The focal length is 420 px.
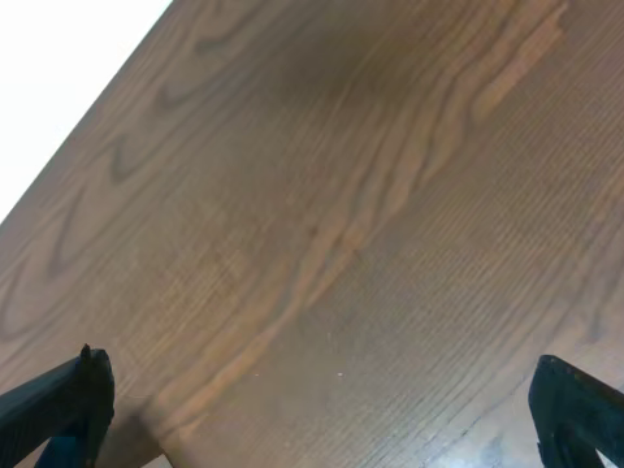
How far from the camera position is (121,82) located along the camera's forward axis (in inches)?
19.02

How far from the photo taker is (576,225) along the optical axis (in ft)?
1.062

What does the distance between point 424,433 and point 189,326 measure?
241 mm

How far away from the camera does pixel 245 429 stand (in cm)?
39.5

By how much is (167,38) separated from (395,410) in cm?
44.8

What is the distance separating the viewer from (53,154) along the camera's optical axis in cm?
50.4

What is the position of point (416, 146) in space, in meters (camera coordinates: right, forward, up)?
(0.093, 0.370, 0.077)

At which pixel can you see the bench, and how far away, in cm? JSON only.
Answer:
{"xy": [363, 195], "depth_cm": 38.1}

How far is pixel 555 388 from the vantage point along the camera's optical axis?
0.085m

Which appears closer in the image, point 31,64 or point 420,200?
point 420,200

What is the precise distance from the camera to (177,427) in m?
0.418

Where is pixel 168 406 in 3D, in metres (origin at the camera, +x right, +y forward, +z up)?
(-0.143, 0.423, -0.172)

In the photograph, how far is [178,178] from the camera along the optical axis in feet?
1.463

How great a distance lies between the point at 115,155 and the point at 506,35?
414mm

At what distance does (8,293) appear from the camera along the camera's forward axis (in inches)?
19.92

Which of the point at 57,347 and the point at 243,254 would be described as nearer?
the point at 243,254

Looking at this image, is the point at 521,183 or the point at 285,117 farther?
the point at 285,117

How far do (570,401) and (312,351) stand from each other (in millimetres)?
315
